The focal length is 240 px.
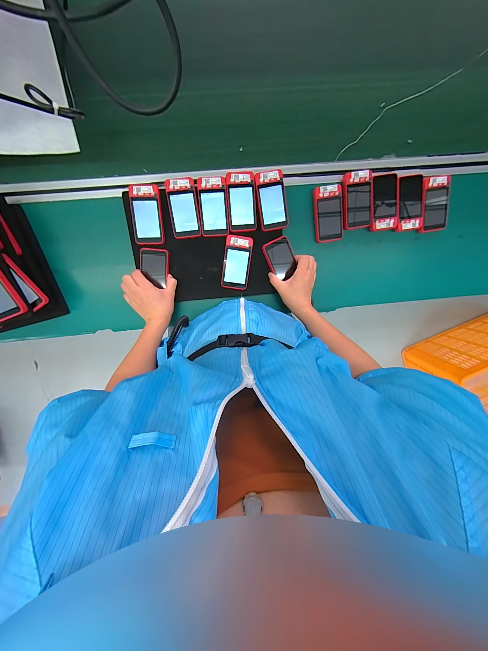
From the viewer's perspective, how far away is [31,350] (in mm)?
1359

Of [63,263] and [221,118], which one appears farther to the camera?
[63,263]

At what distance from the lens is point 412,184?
0.56 m

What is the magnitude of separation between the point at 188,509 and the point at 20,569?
0.12 meters

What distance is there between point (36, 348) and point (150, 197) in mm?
1354

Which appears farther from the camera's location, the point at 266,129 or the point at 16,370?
the point at 16,370

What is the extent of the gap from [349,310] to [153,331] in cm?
161.6

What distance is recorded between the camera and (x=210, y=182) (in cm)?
51.4

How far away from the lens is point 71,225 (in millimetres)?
549

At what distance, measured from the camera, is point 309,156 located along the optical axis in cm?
52.8

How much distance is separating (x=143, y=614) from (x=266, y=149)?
69.5 centimetres

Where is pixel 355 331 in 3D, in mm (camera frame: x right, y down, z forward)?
(821, 48, 1770)

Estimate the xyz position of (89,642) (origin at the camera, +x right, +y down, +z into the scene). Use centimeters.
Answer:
(-8.2, 16.9, 12.8)

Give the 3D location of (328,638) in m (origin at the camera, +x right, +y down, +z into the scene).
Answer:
(0.055, 0.205, 0.157)

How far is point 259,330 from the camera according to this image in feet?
1.30

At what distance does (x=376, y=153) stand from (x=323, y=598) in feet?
2.43

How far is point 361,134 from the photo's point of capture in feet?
1.75

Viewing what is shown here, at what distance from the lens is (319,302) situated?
2.116 feet

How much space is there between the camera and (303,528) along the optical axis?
0.18 m

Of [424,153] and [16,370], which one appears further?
[16,370]

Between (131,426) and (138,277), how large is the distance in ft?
1.24

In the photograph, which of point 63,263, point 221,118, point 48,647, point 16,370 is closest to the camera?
point 48,647

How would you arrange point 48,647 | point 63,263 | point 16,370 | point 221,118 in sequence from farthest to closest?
point 16,370, point 63,263, point 221,118, point 48,647
